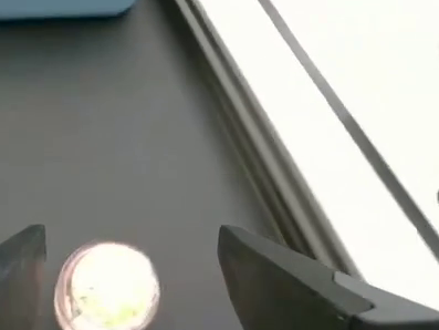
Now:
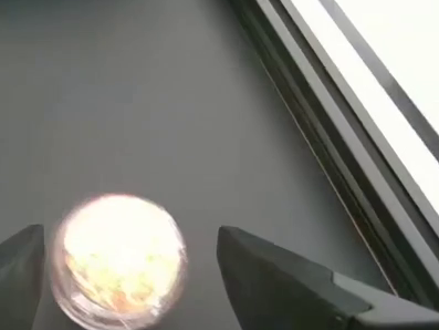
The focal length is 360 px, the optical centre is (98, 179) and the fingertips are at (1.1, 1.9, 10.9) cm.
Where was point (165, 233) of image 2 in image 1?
[144, 272]
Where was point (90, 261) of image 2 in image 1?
[87, 292]
